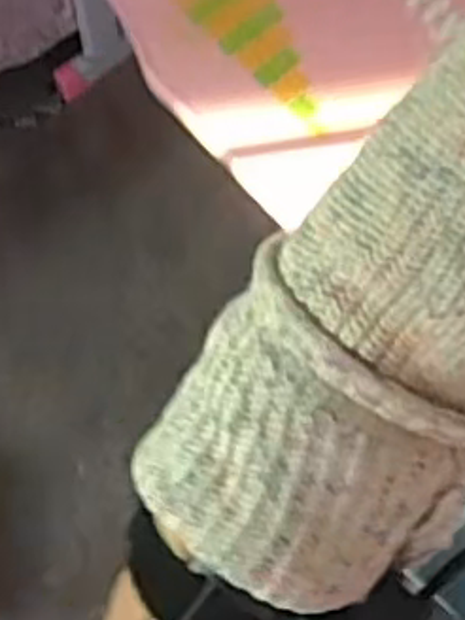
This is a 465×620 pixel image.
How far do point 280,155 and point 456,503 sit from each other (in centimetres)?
44.5

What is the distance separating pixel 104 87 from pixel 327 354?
1.245 m

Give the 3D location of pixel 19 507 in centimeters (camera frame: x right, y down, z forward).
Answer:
(-25.3, 23.2, 127.1)

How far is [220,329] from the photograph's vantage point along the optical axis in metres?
0.353

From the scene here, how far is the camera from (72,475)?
1290 millimetres

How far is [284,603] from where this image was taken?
346 mm

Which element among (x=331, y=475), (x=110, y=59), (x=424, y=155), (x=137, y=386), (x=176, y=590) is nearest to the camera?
(x=424, y=155)

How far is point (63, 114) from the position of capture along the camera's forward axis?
148.8 cm

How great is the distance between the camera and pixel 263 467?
330 mm

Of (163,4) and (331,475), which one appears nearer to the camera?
(331,475)

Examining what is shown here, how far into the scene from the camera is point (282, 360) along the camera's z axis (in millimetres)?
323

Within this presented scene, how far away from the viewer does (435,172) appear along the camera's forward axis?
27.8 cm

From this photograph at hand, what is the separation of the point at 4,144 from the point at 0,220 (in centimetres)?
11.7

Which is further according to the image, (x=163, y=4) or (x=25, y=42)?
(x=25, y=42)

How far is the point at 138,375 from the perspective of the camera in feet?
4.437

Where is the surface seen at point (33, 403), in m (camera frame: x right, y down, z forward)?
(-0.249, 0.116, 1.324)

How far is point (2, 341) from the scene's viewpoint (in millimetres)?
1348

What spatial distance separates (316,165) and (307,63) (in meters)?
0.082

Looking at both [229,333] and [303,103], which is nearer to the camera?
[229,333]

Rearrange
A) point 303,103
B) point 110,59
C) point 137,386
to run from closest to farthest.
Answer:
point 303,103 < point 137,386 < point 110,59

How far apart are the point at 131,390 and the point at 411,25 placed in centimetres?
67.7

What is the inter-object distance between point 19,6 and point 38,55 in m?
0.120

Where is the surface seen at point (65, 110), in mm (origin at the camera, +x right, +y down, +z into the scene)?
(-241, -287, 1492)
